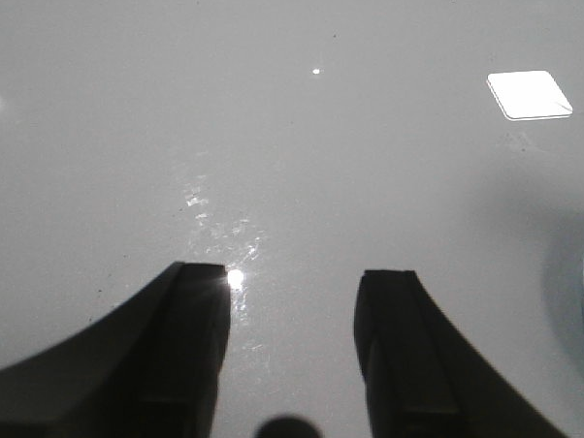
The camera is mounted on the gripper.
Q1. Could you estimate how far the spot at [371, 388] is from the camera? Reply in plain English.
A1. I'd estimate 9.5 centimetres.

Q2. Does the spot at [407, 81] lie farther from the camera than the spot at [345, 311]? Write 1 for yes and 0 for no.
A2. 1

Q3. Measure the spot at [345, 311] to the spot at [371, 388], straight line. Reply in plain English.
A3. Straight line: 22.2 centimetres.

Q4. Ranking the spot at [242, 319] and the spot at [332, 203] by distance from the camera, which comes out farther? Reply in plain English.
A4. The spot at [332, 203] is further.

